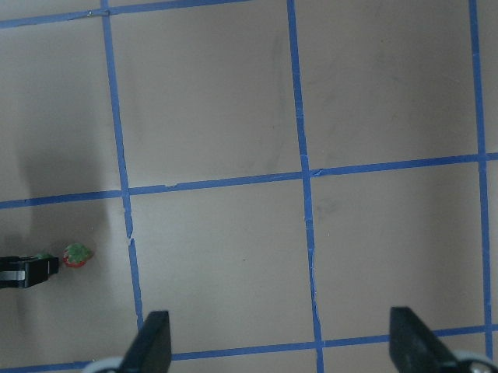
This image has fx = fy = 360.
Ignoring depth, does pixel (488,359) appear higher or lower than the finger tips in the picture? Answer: lower
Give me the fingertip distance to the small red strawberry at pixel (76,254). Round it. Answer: 0.39 metres
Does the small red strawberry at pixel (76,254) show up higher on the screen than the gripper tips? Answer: yes
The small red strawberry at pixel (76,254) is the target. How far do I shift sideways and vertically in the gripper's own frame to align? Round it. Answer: left: 0.24 metres / down: 0.06 metres
